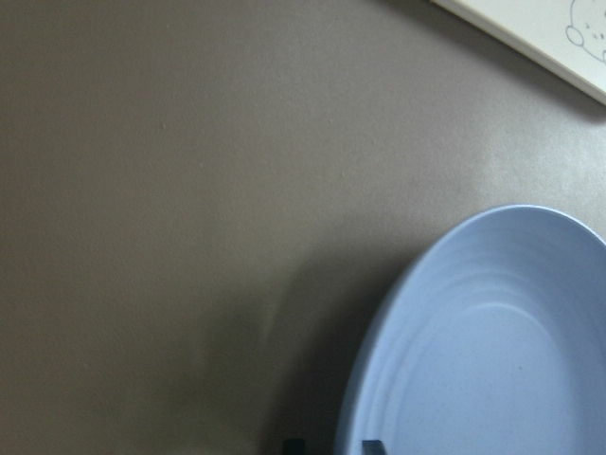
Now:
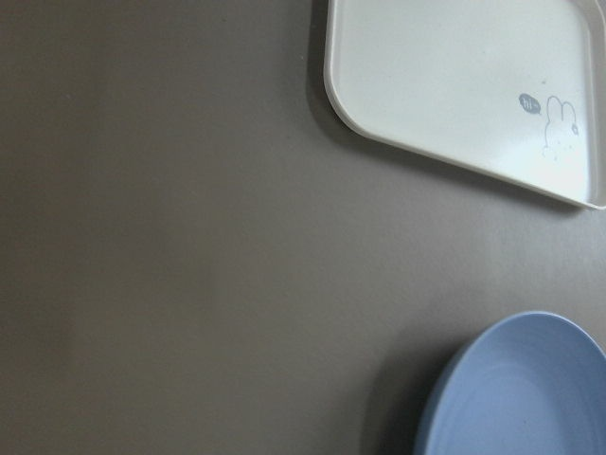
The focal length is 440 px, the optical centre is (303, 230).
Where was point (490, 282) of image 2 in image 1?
[486, 179]
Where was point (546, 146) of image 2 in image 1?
[573, 26]
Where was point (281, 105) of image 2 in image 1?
out of view
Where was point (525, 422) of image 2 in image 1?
[522, 367]
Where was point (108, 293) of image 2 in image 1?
out of view
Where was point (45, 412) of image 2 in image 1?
out of view
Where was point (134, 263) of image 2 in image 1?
out of view
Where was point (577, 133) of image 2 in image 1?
out of view
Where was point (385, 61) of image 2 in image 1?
out of view
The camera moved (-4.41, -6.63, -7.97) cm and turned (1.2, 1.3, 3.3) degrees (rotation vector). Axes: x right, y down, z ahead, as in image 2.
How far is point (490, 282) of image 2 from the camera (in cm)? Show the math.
Same point in image 1: (486, 179)
Lens distortion: small
Corrected for the turn = (486, 179) rotated by (-1.2, -1.3, -3.3) degrees = (471, 179)
Parallax in y = 179 - 282 = -103 px
Pixels from centre = 179 - 230 = -51 px
Depth = (focal length * move down - pixels from centre * move ahead) / parallax = (440 * (-6.63) - (-51) * (-7.97)) / (-103) = (-2917.2 - 406.47) / (-103) = -3323.67 / (-103) = 32.3 cm
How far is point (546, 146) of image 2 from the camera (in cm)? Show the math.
Same point in image 1: (573, 26)
Lens distortion: small
Corrected for the turn = (573, 26) rotated by (-1.2, -1.3, -3.3) degrees = (545, 25)
Parallax in y = 25 - 146 = -121 px
Pixels from centre = 25 - 230 = -205 px
Depth = (focal length * move down - pixels from centre * move ahead) / parallax = (440 * (-6.63) - (-205) * (-7.97)) / (-121) = (-2917.2 - 1633.85) / (-121) = -4551.05 / (-121) = 37.6 cm
